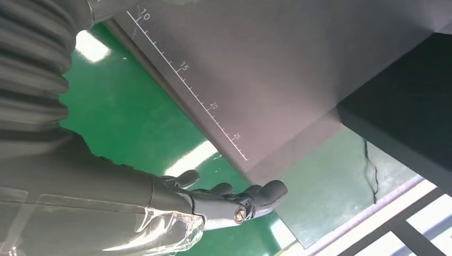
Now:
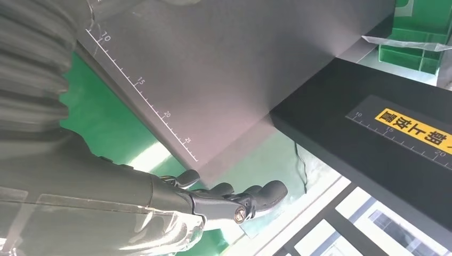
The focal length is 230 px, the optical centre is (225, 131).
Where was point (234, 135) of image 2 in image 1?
[291, 132]
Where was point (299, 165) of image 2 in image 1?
[369, 170]
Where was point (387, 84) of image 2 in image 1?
out of view
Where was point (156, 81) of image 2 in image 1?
[202, 67]
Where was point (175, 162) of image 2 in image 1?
[222, 161]
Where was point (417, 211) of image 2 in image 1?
out of view
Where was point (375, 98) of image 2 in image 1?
out of view
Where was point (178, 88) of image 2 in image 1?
[226, 75]
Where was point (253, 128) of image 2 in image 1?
[315, 124]
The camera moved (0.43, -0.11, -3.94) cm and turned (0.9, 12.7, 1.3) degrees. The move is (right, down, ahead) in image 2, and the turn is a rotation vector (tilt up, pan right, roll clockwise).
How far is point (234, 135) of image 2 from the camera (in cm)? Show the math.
Same point in image 1: (291, 132)
Lens distortion: small
Without the rotation = (291, 132) rotated by (-0.9, -12.7, -1.3) degrees = (238, 135)
Shift in x = 238 − 234 = 4 px, too small to triangulate
Depth ≈ 31.4 cm
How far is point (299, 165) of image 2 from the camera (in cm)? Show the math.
Same point in image 1: (369, 170)
Lens distortion: small
Without the rotation = (369, 170) rotated by (-0.9, -12.7, -1.3) degrees = (307, 167)
Shift in x = 307 − 299 = 8 px, too small to triangulate
Depth ≈ 50.2 cm
